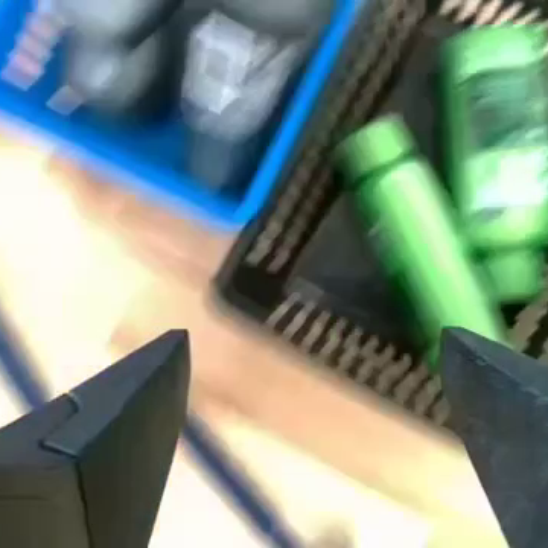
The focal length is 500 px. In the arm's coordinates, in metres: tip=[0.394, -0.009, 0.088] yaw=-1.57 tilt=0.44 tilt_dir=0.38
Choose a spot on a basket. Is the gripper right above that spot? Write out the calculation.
Basket: at (312, 289)
Going straight down, the gripper lands at: (342, 333)
Gap right in the image ≈ -0.013 m
Gap up in the image ≈ 0.016 m
Image right, in the arm's axes = (cos(yaw), sin(yaw)) = (cos(-1.57), sin(-1.57)) = (0.001, -1.000)
Image up, in the arm's axes = (-sin(yaw), cos(yaw)) = (1.000, 0.001)
Move = gap right × image right + gap up × image up = -0.013 × (0.001, -1.000) + 0.016 × (1.000, 0.001) = (0.016, 0.013) m
Target = tip + move = (0.394, -0.009) + (0.016, 0.013) = (0.410, 0.004) m
Length of the move = √(0.016² + 0.013²) = 0.021 m
Lined up (within 0.02 m)? 0.021 ≥ 0.02, so no
